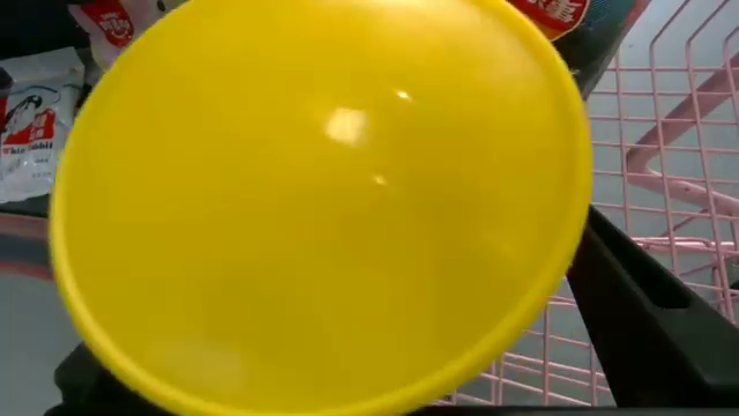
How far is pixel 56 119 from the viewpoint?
508 millimetres

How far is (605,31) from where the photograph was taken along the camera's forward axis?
122 millimetres

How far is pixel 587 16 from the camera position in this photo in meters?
0.117

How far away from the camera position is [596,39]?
4.91 inches

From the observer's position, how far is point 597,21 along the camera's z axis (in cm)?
11.8

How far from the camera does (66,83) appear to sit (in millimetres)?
529

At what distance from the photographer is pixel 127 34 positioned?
0.313 meters

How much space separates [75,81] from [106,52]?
279 mm

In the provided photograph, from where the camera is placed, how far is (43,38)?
610 millimetres

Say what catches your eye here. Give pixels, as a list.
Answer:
- yellow lid (323, 197)

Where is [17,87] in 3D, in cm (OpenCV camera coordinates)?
(-51.1, -17.7, 55.0)

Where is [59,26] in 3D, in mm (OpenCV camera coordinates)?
(-474, -281, 578)
